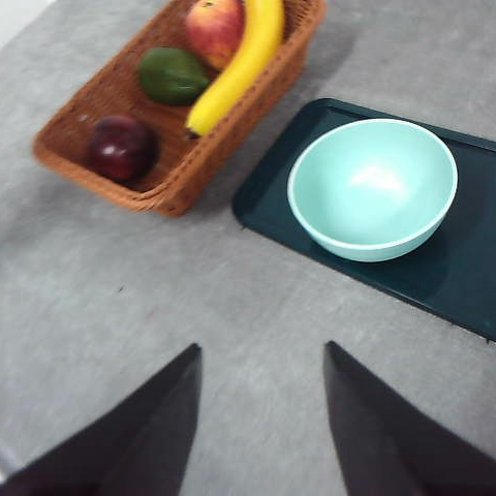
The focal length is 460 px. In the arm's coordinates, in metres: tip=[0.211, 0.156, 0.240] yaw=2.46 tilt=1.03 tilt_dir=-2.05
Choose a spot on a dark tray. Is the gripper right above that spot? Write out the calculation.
Dark tray: at (490, 273)
Spot straight below the gripper: (364, 490)
Error right in the image ≈ 0.107 m
Error up in the image ≈ 0.137 m
Image right, in the arm's axes = (cos(yaw), sin(yaw)) = (cos(2.46), sin(2.46)) = (-0.777, 0.630)
Image up, in the arm's axes = (-sin(yaw), cos(yaw)) = (-0.630, -0.777)
Move = error right × image right + error up × image up = 0.107 × (-0.777, 0.630) + 0.137 × (-0.630, -0.777) = (-0.169, -0.039) m
Target = tip + move = (0.211, 0.156) + (-0.169, -0.039) = (0.042, 0.117) m
Distance to move = √((-0.169)² + (-0.039)²) = 0.173 m
Lined up (within 0.02 m)? 0.173 ≥ 0.02, so no
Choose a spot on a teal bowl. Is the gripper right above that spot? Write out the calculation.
Teal bowl: at (372, 186)
Spot straight below the gripper: (364, 490)
Error right in the image ≈ 0.037 m
Error up in the image ≈ 0.228 m
Image right, in the arm's axes = (cos(yaw), sin(yaw)) = (cos(2.46), sin(2.46)) = (-0.777, 0.630)
Image up, in the arm's axes = (-sin(yaw), cos(yaw)) = (-0.630, -0.777)
Move = error right × image right + error up × image up = 0.037 × (-0.777, 0.630) + 0.228 × (-0.630, -0.777) = (-0.172, -0.154) m
Target = tip + move = (0.211, 0.156) + (-0.172, -0.154) = (0.039, 0.002) m
Distance to move = √((-0.172)² + (-0.154)²) = 0.231 m
Lined up (within 0.02 m)? 0.231 ≥ 0.02, so no
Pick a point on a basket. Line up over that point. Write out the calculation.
Basket: at (188, 162)
Spot straight below the gripper: (364, 490)
Error right in the image ≈ -0.110 m
Error up in the image ≈ 0.242 m
Image right, in the arm's axes = (cos(yaw), sin(yaw)) = (cos(2.46), sin(2.46)) = (-0.777, 0.630)
Image up, in the arm's axes = (-sin(yaw), cos(yaw)) = (-0.630, -0.777)
Move = error right × image right + error up × image up = -0.110 × (-0.777, 0.630) + 0.242 × (-0.630, -0.777) = (-0.067, -0.257) m
Target = tip + move = (0.211, 0.156) + (-0.067, -0.257) = (0.144, -0.101) m
Distance to move = √((-0.067)² + (-0.257)²) = 0.266 m
Lined up already (within 0.02 m)? 0.266 ≥ 0.02, so no
